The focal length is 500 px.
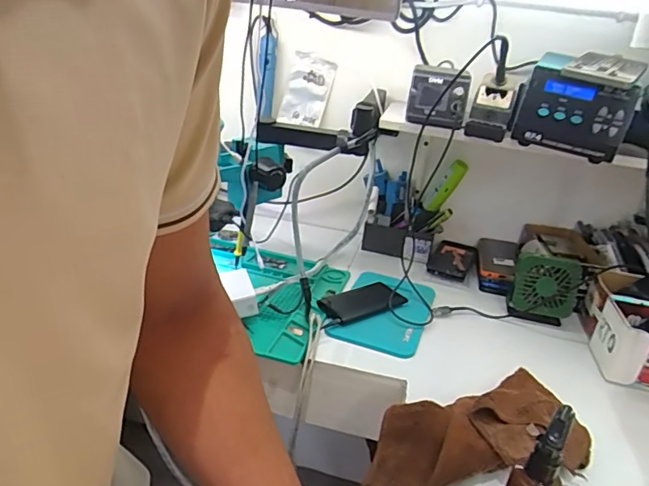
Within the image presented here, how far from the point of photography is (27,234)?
0.538 ft

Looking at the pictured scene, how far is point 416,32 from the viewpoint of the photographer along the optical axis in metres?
0.854

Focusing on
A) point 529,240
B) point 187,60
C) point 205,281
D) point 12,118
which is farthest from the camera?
point 529,240

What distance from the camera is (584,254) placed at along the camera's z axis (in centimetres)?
86.5

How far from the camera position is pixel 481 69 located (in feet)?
2.402

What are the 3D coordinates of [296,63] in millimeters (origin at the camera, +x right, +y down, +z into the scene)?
(-54, -342, 961)

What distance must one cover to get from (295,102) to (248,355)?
709 mm

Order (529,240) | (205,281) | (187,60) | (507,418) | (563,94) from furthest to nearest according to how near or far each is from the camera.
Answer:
(529,240), (563,94), (507,418), (205,281), (187,60)

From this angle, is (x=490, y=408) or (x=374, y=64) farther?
(x=374, y=64)

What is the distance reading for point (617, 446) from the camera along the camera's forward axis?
0.604 m

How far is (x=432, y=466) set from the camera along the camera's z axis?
1.639 feet

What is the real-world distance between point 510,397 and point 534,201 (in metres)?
0.479

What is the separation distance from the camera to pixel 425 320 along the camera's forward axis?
0.777 m

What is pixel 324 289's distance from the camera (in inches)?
32.98

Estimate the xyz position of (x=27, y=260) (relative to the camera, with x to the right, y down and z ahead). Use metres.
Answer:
(-0.099, 0.006, 0.166)

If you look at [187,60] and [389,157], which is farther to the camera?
[389,157]

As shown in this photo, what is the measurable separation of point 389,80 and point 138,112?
75.9cm

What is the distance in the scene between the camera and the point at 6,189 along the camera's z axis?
0.507 feet

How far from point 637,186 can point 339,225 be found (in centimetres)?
50.5

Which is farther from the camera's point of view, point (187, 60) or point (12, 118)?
point (187, 60)

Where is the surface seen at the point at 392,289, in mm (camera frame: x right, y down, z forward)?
(114, 78, 824)

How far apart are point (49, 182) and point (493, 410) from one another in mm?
497

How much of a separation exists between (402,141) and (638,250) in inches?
17.22
